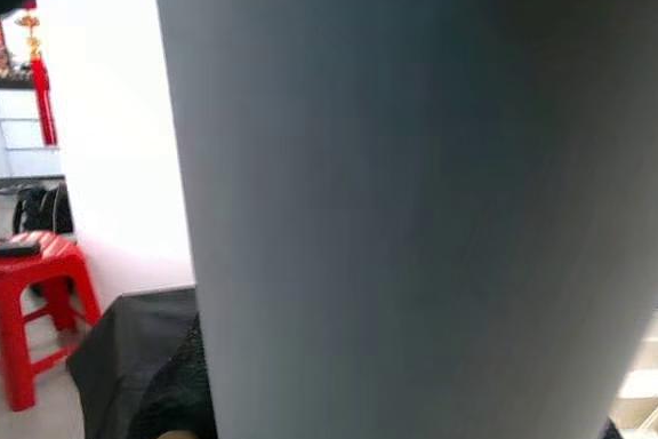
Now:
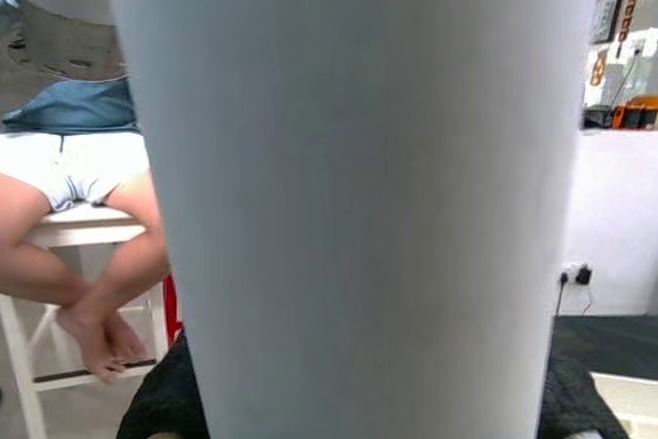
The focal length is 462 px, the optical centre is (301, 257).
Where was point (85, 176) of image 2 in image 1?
out of view
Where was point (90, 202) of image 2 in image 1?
out of view
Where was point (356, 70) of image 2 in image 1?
out of view
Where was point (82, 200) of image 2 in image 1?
out of view
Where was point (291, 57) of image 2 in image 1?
out of view
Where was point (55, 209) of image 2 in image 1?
out of view
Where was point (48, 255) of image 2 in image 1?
out of view
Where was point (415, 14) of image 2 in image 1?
out of view
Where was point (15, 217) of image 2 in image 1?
out of view
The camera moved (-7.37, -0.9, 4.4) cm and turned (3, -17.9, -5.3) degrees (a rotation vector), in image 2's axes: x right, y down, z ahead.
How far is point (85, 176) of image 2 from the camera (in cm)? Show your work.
Same point in image 1: out of view, so can't triangulate
Estimated depth ≈ 92.4 cm
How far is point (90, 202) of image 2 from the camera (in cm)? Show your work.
Same point in image 1: out of view, so can't triangulate
Estimated depth ≈ 95.4 cm
